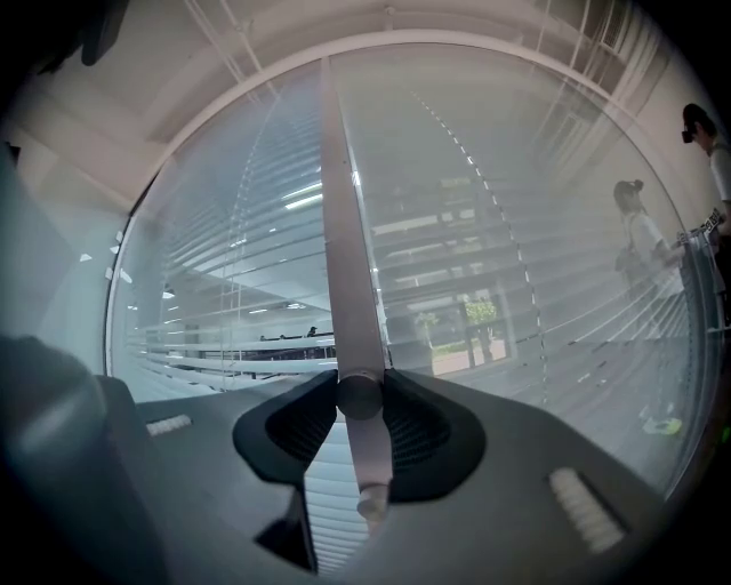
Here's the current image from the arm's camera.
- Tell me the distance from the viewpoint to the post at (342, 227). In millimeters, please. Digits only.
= 129
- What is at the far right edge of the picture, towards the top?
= It is a person with dark hair wearing something dark over their face.
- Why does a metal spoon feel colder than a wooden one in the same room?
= Metal conducts heat away from your hand faster than wood does.
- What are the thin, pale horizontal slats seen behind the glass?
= Window blinds.
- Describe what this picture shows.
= A fisheye view from a gripper looks at glass panels with slatted blinds behind them, with a person at the right whose reflection shows in the glass.
